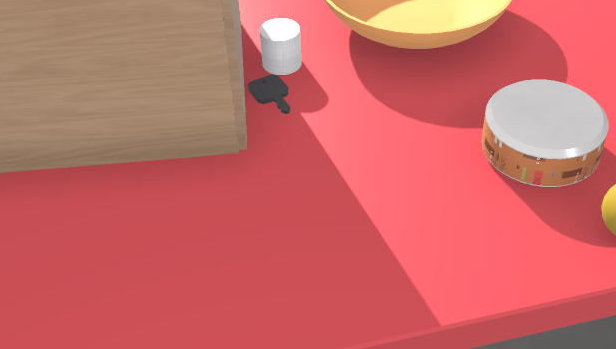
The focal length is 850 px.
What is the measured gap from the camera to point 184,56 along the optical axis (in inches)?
21.95

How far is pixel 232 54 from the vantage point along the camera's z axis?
564 millimetres

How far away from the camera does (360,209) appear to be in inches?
22.65

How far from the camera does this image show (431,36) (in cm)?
65.2

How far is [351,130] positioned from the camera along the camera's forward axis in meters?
0.635

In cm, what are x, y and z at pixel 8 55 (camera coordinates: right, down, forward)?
(-19.1, -7.6, 54.6)

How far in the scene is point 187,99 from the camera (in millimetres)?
582

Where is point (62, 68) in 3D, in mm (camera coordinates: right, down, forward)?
(-160, -69, 556)

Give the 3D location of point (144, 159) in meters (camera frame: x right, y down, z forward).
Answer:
(-0.118, -0.011, 0.617)

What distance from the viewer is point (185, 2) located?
53.0 centimetres

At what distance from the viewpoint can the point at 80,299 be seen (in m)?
0.529

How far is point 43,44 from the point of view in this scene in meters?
0.542
